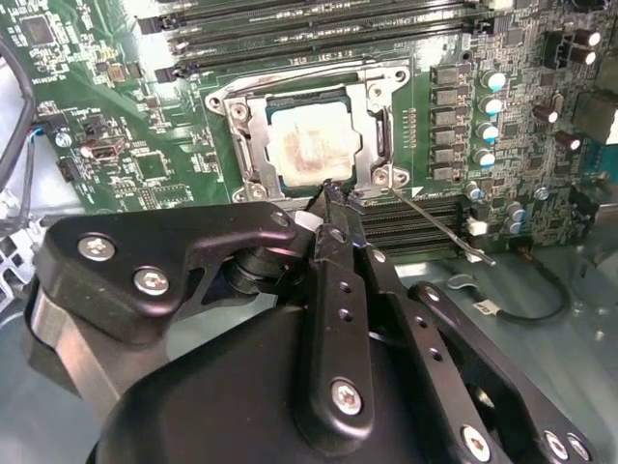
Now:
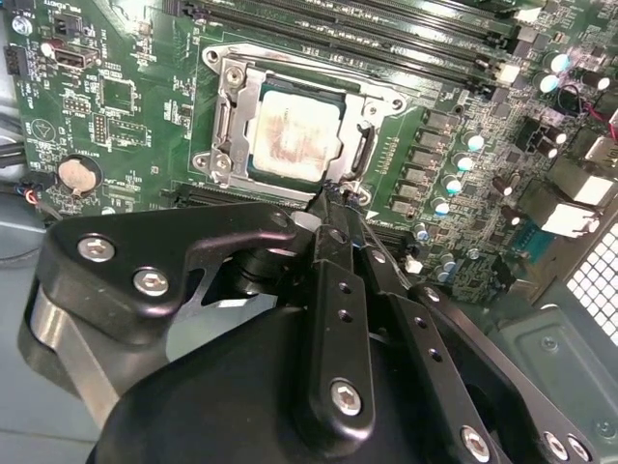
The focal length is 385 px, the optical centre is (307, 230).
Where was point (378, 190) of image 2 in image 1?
[414, 165]
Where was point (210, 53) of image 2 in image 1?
[213, 100]
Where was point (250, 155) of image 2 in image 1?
[279, 176]
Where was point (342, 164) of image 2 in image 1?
[367, 154]
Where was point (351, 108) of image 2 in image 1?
[355, 98]
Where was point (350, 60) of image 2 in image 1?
[338, 53]
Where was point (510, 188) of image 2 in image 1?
[555, 113]
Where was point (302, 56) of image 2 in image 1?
[292, 69]
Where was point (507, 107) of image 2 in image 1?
[519, 32]
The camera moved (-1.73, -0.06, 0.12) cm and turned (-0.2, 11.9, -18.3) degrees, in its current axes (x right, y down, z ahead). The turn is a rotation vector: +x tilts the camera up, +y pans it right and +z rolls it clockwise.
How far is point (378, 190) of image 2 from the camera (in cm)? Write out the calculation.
In image 1: (414, 165)
Lens distortion: small
With the camera's turn undone = (414, 165) rotated by (0.2, -11.9, 18.3) degrees = (347, 189)
Disparity in x = 347 - 378 = -31 px
Pixels from centre = 347 - 307 = 40 px
Depth = (focal length * move right - pixels from centre * move ahead) / disparity = (385 * (-1.73) - 40 * 0.12) / (-31) = (-666.05 - 4.8) / (-31) = -670.85 / (-31) = 21.6 cm
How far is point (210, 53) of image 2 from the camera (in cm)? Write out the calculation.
In image 1: (213, 100)
Lens distortion: small
With the camera's turn undone = (213, 100) rotated by (0.2, -11.9, 18.3) degrees = (174, 53)
Disparity in x = 174 - 210 = -36 px
Pixels from centre = 174 - 307 = -133 px
Depth = (focal length * move right - pixels from centre * move ahead) / disparity = (385 * (-1.73) - (-133) * 0.12) / (-36) = (-666.05 - (-15.96)) / (-36) = -650.09 / (-36) = 18.1 cm
